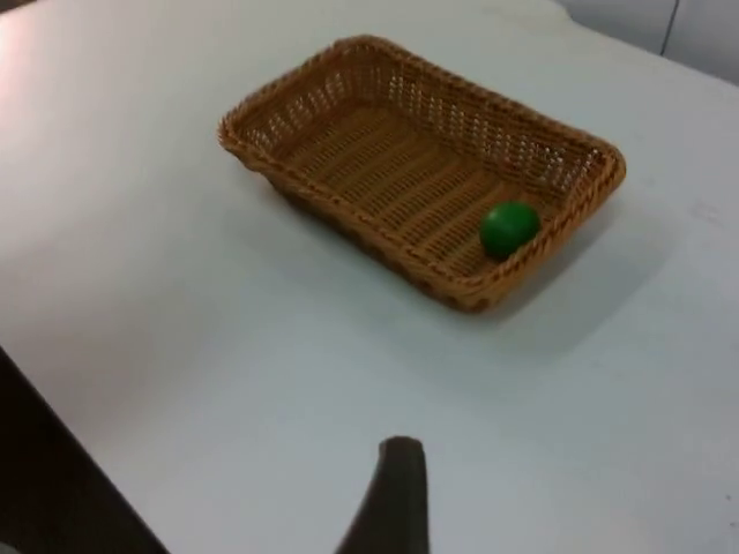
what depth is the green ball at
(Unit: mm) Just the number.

509

